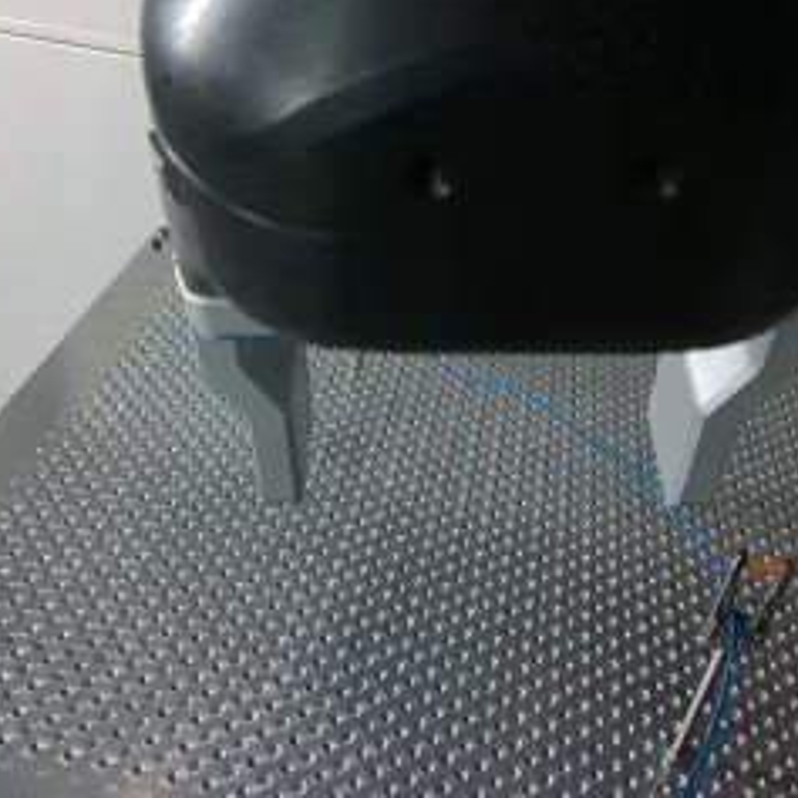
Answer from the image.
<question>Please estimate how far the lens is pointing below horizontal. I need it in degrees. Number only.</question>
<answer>34</answer>
